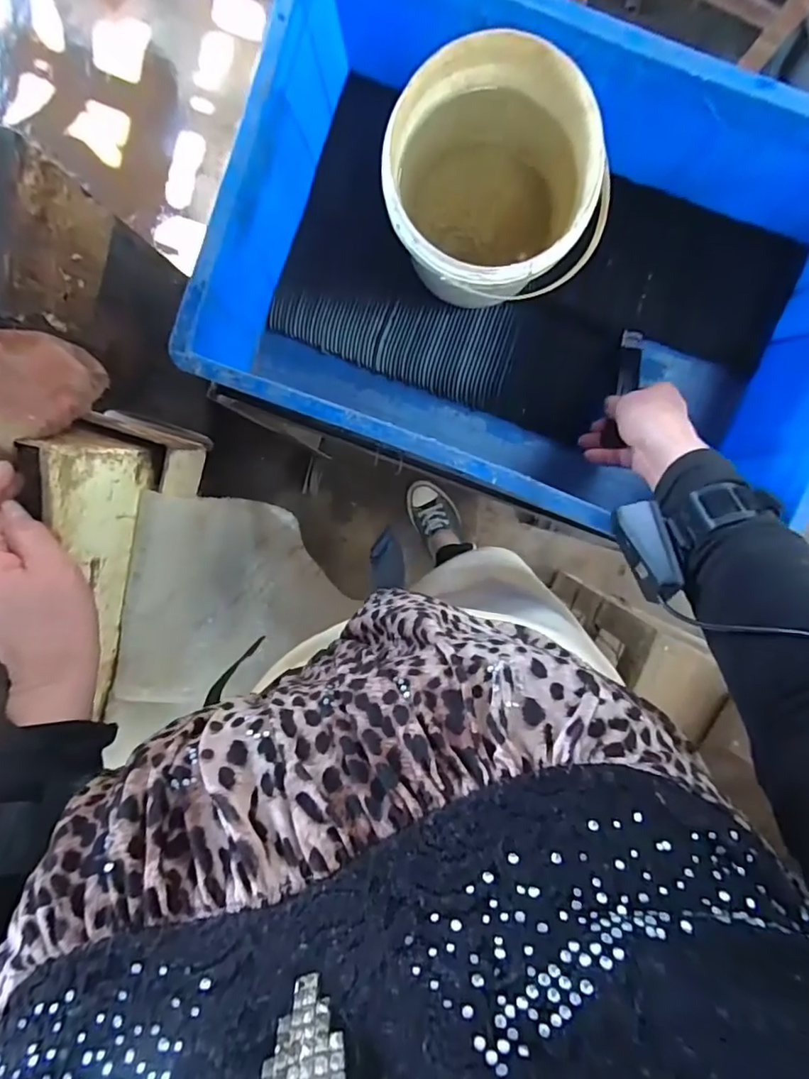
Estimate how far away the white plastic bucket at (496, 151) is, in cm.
45.5
